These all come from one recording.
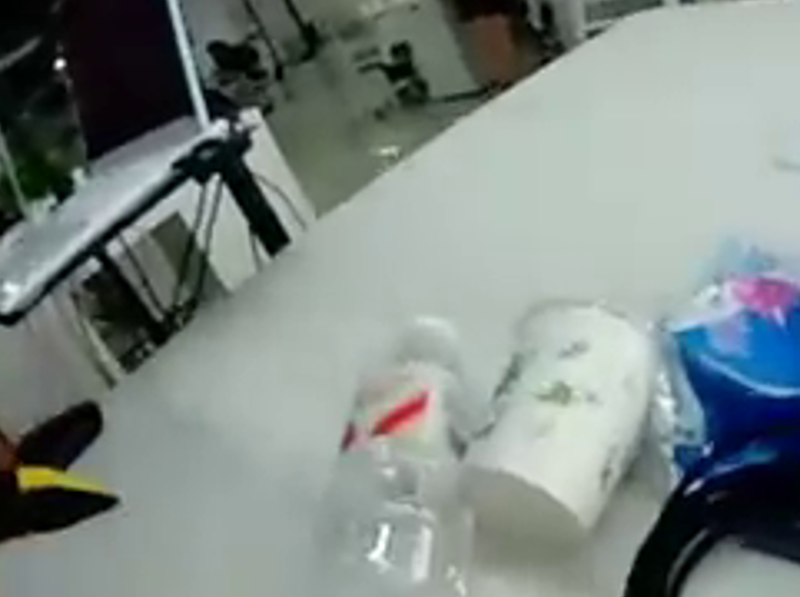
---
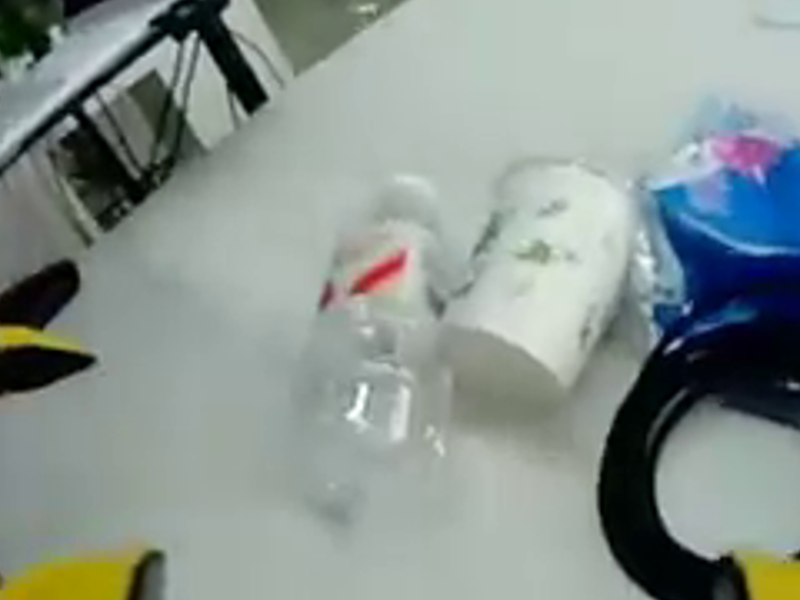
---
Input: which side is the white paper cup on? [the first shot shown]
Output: Right
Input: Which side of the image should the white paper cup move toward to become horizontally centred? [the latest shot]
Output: Left
